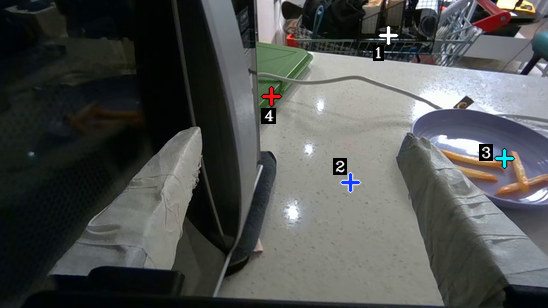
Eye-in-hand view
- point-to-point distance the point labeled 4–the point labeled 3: 35.8 cm.
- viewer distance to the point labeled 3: 40.0 cm.
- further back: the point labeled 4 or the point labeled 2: The point labeled 4.
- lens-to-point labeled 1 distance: 104.3 cm.
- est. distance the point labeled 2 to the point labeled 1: 88.7 cm.
